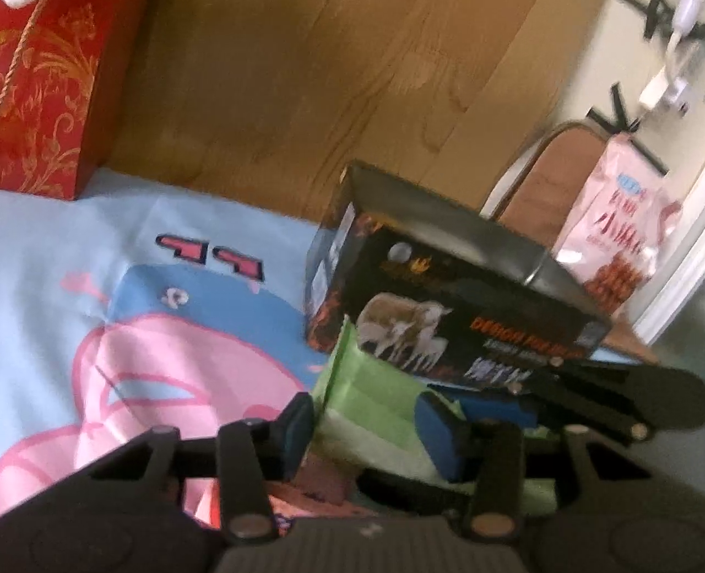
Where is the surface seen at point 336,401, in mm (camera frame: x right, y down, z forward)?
(-6, 42, 145)

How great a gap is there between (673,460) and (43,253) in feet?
1.065

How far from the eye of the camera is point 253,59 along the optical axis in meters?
0.320

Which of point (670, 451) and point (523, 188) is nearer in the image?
point (670, 451)

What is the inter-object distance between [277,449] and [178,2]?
36.1 centimetres

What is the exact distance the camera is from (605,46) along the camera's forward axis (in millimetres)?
369

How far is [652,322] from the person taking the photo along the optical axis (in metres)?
0.595

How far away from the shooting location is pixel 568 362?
0.176m

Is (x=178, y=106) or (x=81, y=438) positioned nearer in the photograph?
(x=81, y=438)

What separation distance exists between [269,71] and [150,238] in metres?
0.190

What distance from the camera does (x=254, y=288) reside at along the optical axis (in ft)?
0.843

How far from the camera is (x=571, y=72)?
1.272 ft

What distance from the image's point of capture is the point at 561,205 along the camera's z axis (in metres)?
0.473

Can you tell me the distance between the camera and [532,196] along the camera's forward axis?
468 mm

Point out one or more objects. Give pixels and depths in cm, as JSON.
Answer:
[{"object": "green snack packet", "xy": [361, 397], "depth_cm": 15.0}, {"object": "pink snack bag", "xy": [620, 237], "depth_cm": 41.3}, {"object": "open black box", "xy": [471, 314], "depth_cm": 22.8}]

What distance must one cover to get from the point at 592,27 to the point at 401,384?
0.448 m

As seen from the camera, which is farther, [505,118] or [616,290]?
[616,290]

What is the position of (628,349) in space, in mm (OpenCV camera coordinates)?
(381, 83, 471)
